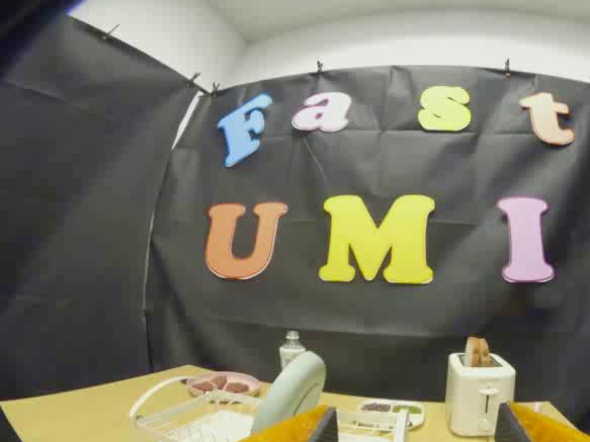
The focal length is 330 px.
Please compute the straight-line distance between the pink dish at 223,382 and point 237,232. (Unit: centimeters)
57.7 centimeters or so.
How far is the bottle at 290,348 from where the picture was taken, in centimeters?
The depth is 68.3 centimeters.
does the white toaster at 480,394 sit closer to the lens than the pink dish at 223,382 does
Yes.
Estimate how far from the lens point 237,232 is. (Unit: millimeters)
1160 millimeters, roughly.
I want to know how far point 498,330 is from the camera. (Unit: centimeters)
Roughly 73.6 centimeters.
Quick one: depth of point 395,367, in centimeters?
Its depth is about 81.5 centimeters.
